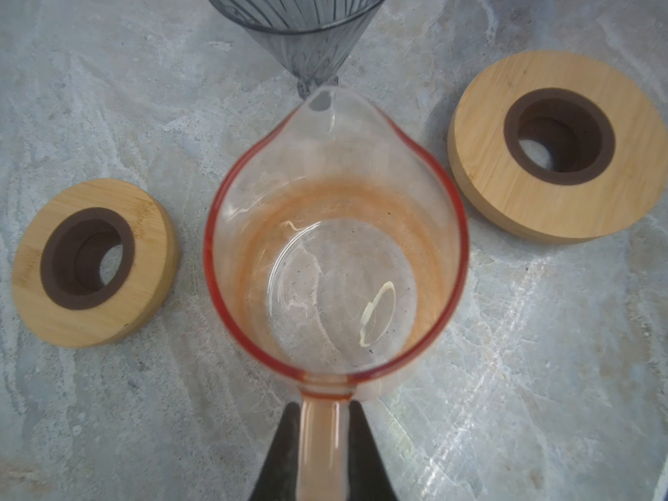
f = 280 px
Input: Please tell me the depth of the spot at pixel <499, 413> as seen from the camera. Give it in meters. Just the number.
Output: 0.163
Input: What depth would a depth sensor at the camera report for the spot at pixel <24, 72>? Give it in meters. Just the number.
Output: 0.235
Input: Of the two, the spot at pixel <580, 376> and the spot at pixel <80, 151>, which one is farther back?
Output: spot at pixel <80, 151>
Input: What distance is the spot at pixel <607, 275> from the camera at? Give it in meters. Just the number.
Output: 0.179
Input: Estimate depth: the spot at pixel <266, 123>. Give it in meters. Just the number.
Output: 0.214
Input: Depth reading at the spot at pixel <518, 272>? Give it in meters. Just the number.
Output: 0.181
